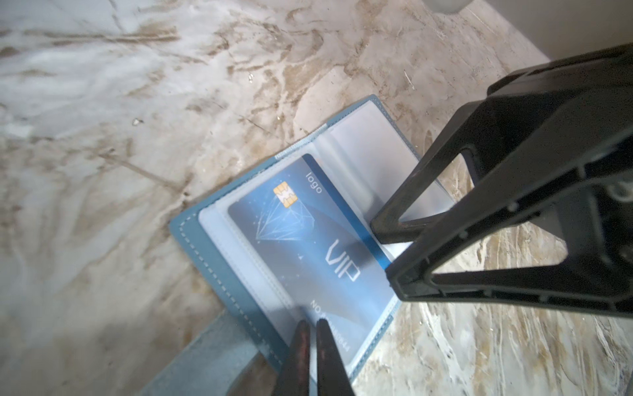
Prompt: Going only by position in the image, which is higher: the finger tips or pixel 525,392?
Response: the finger tips

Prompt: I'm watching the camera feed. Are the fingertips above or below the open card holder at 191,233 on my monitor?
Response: below

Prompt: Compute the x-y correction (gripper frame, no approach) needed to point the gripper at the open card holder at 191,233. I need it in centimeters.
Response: 4.9 cm left, then 3.7 cm up

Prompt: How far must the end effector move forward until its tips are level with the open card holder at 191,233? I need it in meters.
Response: about 0.018 m

